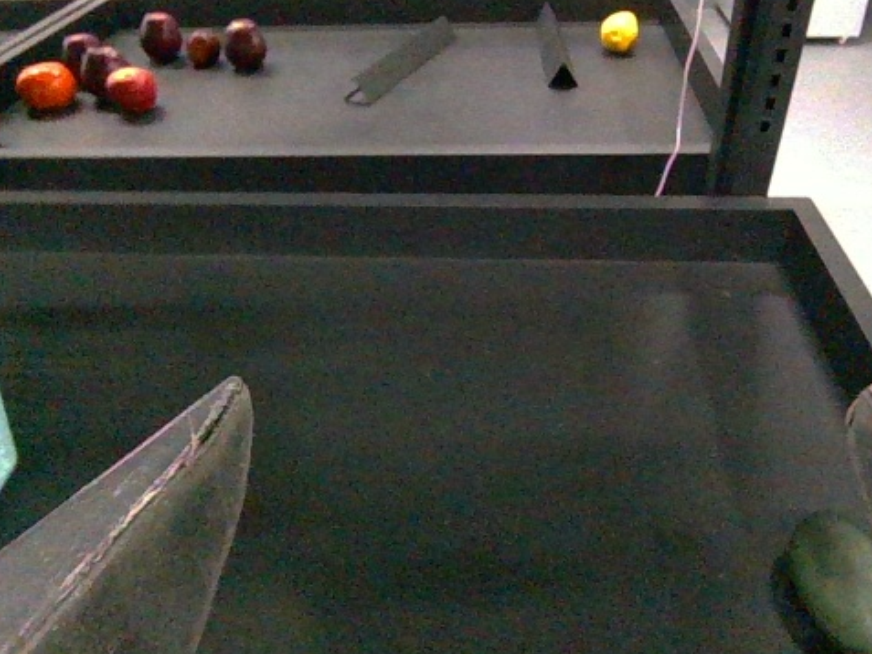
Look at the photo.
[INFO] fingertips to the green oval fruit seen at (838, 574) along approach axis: 20.7 centimeters.
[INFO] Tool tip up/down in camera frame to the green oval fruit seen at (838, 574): Down.
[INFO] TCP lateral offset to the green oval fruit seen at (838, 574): 20.4 centimeters to the right.
